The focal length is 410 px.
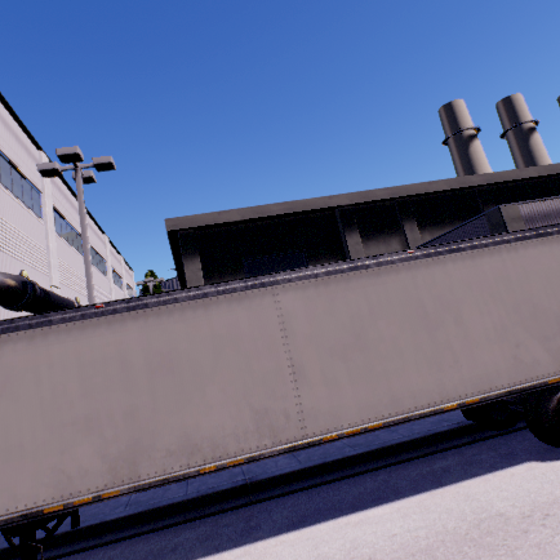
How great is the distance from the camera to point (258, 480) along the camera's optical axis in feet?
28.9

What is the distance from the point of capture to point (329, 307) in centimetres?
728

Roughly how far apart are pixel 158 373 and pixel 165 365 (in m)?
0.16

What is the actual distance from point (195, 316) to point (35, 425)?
2.78m

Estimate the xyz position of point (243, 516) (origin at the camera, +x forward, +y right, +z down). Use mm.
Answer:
(7849, -696, 4263)

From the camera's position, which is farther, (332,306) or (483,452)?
(483,452)

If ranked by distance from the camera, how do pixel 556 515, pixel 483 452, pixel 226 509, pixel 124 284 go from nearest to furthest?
1. pixel 556 515
2. pixel 226 509
3. pixel 483 452
4. pixel 124 284

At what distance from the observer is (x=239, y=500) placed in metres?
8.51

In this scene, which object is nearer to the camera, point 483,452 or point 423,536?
point 423,536

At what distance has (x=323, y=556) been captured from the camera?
599 cm

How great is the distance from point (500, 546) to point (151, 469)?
468 centimetres

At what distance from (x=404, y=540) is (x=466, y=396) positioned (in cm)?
259

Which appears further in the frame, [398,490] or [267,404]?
[398,490]

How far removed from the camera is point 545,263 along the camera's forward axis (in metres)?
8.28

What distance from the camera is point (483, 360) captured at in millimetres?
7657

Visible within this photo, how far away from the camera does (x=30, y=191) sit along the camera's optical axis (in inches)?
762

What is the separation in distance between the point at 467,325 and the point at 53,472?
23.4ft

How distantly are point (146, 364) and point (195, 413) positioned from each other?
1.08 m

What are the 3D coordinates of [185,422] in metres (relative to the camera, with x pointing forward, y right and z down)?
(6.51, -1.48, 2.18)

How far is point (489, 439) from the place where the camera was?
373 inches

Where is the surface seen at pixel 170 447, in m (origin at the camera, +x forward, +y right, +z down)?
(6.41, -1.67, 2.51)

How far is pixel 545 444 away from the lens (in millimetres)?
8563

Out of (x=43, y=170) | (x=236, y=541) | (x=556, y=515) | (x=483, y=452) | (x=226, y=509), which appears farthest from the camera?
(x=43, y=170)
